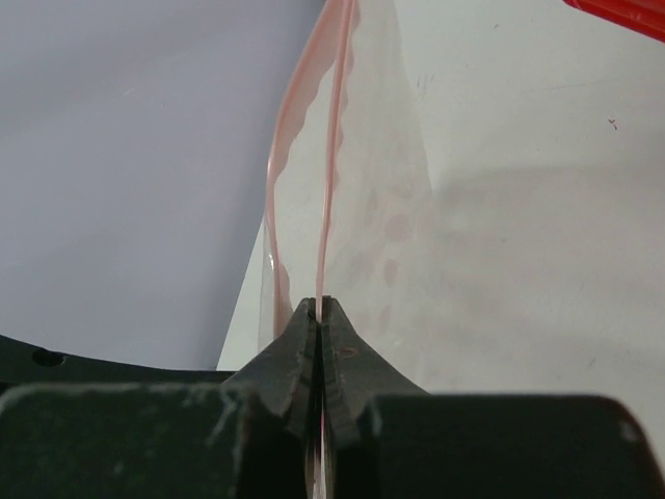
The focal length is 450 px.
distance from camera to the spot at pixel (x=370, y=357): 3.6in
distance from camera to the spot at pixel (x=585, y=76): 14.7in
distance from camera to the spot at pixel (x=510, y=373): 14.1in
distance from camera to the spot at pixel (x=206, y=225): 28.8in
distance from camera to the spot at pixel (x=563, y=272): 13.7in
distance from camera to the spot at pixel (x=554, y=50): 15.8in
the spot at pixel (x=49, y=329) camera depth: 24.6in
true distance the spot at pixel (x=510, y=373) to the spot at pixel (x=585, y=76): 9.9in
